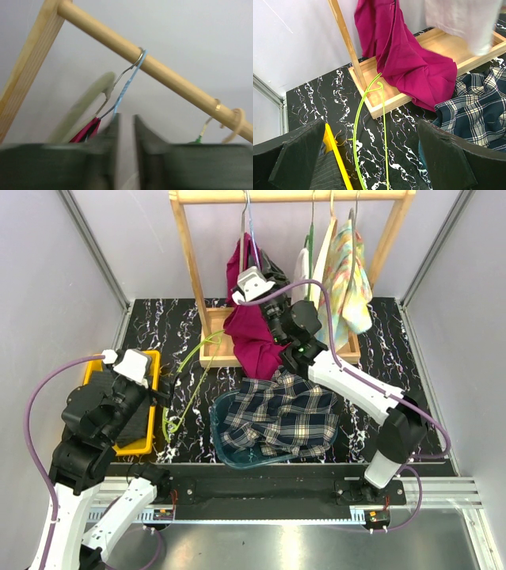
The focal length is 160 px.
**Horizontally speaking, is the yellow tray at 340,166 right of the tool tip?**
No.

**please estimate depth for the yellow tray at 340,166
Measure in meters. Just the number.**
0.444

